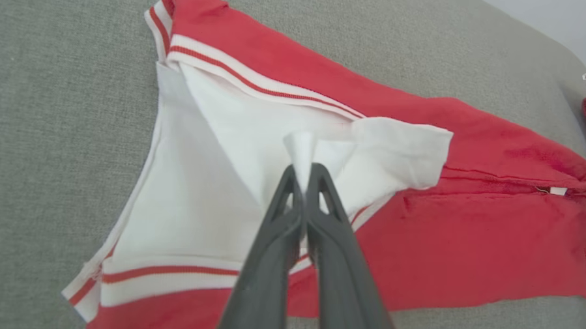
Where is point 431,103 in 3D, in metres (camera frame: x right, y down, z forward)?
(0.102, -0.045, 0.231)

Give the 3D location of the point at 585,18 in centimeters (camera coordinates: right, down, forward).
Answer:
(68.5, -34.0, 67.7)

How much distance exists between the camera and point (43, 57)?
15.2 cm

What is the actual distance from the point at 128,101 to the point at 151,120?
1.5 centimetres

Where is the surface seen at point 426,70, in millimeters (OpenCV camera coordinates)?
(118, -83, 273)

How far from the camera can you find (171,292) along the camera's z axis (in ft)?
0.47

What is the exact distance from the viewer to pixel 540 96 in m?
0.36

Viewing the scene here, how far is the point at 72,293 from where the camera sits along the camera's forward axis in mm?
134

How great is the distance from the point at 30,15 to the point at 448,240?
0.909ft

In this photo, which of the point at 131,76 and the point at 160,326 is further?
the point at 131,76

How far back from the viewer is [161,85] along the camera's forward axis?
16.5cm

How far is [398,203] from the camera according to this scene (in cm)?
20.1

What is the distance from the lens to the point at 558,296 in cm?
26.3

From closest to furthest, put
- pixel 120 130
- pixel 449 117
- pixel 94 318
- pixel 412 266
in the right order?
pixel 94 318 → pixel 120 130 → pixel 412 266 → pixel 449 117

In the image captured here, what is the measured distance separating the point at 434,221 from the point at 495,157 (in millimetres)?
92

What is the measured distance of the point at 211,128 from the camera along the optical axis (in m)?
0.15

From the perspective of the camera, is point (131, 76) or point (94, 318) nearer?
point (94, 318)

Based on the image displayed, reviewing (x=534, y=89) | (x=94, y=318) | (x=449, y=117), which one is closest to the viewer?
(x=94, y=318)

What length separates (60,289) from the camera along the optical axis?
13.4 centimetres

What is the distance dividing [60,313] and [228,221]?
7.5 centimetres

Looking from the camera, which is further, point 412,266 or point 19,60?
point 412,266

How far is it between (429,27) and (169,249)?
0.31 metres

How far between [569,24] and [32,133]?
1001 millimetres
